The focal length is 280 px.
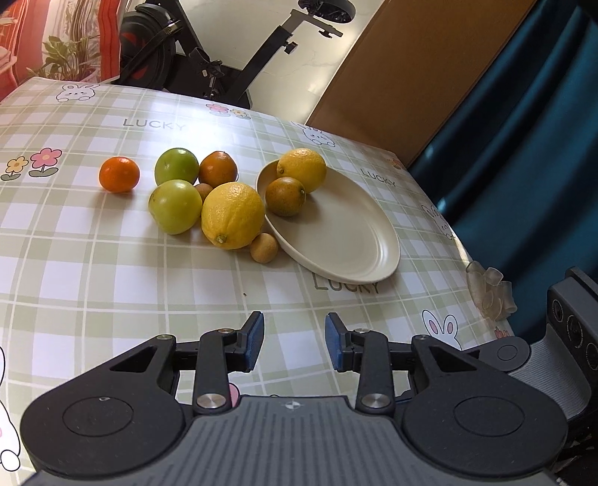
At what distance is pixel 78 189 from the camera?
0.681ft

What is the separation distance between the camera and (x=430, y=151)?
2.191 feet

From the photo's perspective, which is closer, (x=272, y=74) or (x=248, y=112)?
(x=248, y=112)

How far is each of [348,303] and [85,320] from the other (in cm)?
24.0

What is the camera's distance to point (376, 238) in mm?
360

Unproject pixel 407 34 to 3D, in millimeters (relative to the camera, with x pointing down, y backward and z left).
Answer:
(-525, -479, -275)

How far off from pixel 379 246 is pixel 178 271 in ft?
0.809

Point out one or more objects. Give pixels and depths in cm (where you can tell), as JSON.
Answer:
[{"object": "exercise bike", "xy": [224, 67]}, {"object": "big lemon", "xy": [232, 214], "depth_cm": 21.5}, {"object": "cream oval plate", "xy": [355, 239], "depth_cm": 34.4}, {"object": "mandarin", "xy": [119, 174], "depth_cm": 21.2}, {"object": "clear plastic corner guard", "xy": [489, 295]}, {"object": "blue curtain", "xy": [523, 149], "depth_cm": 43.4}]

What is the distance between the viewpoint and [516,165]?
0.449 meters

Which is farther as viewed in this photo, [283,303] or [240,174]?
[240,174]

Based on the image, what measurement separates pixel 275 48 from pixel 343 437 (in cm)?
108.2

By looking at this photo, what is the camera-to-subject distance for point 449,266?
0.427 m

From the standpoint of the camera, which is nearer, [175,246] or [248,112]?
[175,246]

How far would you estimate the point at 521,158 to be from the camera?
0.437 metres

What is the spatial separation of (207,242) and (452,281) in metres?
0.375

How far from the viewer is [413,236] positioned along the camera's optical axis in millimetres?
431

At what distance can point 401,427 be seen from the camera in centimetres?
5.1

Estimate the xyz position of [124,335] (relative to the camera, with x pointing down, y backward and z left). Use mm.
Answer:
(58, -163, 118)
